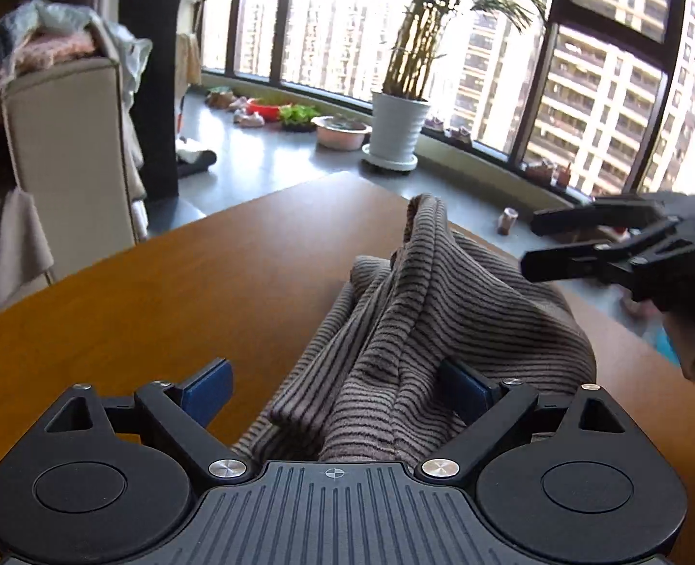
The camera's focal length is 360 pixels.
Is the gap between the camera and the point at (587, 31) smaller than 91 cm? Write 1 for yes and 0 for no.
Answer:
0
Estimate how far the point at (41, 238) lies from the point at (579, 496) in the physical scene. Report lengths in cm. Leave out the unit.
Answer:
77.0
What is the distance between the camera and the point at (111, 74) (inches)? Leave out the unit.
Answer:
19.0
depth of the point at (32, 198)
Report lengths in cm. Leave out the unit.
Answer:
46.0
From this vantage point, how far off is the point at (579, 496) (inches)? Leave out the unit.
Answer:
1.8
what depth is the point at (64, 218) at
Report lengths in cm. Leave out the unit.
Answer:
54.3
